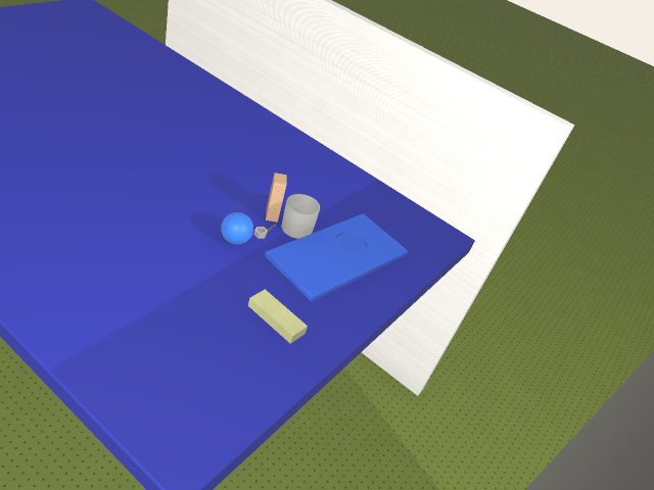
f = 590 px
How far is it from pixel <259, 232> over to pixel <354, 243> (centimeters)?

13.9 cm.

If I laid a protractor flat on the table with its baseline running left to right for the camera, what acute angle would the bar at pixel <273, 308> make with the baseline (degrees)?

42 degrees.

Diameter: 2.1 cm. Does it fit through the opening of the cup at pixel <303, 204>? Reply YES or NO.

YES.

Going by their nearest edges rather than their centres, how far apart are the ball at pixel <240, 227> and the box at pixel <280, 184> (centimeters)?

4.6 cm.

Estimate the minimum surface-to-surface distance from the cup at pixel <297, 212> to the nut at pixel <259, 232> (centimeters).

2.7 cm.

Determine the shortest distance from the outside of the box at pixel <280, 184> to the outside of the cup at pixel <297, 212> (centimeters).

0.6 cm.

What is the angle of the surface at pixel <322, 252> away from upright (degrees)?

90 degrees.

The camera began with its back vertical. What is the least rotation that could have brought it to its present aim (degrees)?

39 degrees.

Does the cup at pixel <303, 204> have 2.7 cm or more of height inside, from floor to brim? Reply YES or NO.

YES.

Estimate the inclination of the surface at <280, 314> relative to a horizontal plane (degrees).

0 degrees.

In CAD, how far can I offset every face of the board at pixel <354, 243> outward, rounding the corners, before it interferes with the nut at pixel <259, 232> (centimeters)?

2.8 cm.

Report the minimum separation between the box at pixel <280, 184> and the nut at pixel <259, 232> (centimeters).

2.5 cm.

